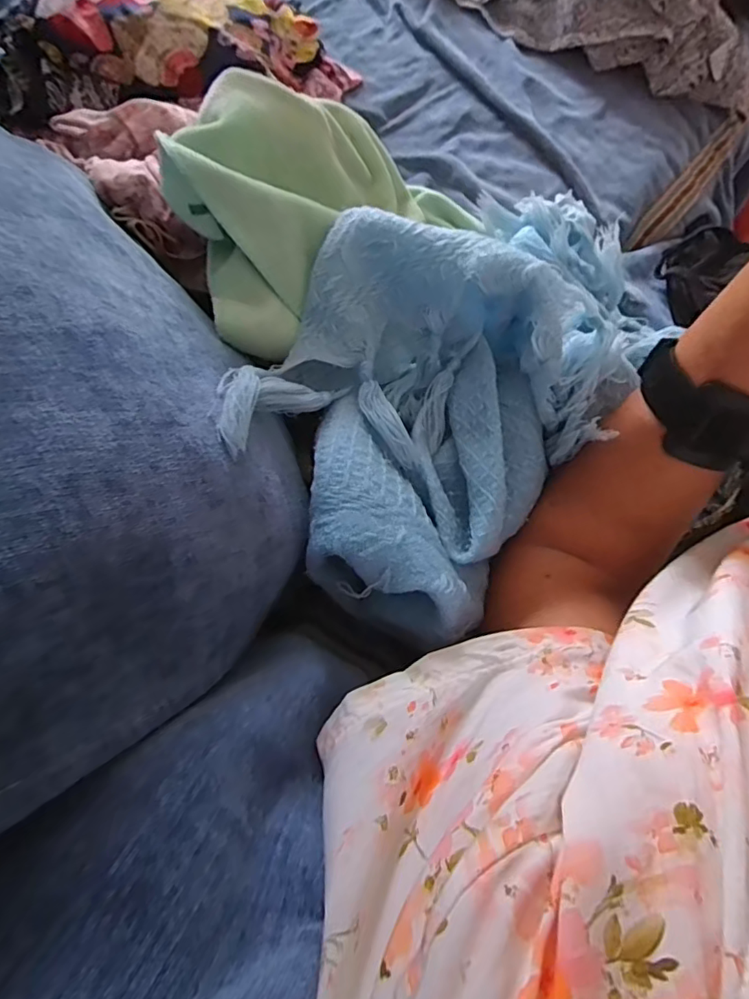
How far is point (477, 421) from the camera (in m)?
0.24
